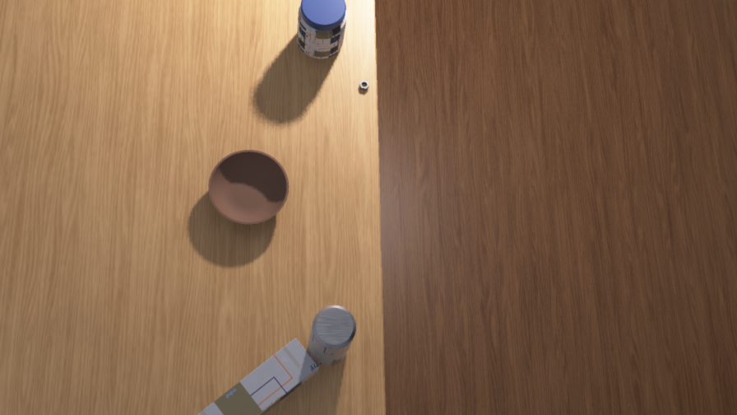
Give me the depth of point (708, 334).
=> Around 1.97 m.
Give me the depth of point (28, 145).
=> Around 1.24 m.
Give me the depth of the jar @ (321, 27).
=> Around 1.25 m.
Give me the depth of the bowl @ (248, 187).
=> Around 1.25 m.
